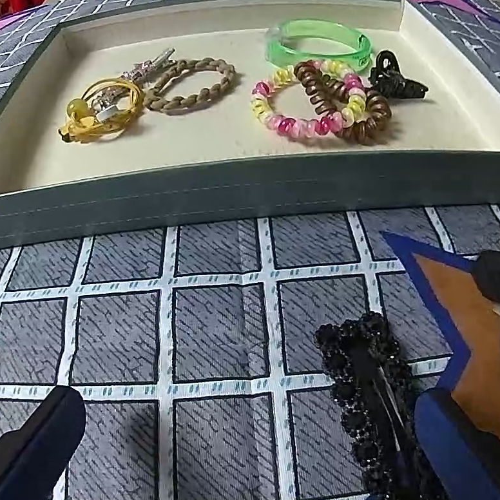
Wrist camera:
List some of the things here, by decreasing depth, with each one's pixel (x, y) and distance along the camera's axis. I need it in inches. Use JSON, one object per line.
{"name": "green bracelet", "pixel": [279, 52], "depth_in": 8.8}
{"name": "brown braided hair tie", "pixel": [153, 100], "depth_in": 8.2}
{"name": "black beaded hair clip", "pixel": [386, 76], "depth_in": 8.0}
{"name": "yellow hair tie", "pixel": [82, 125], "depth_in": 7.8}

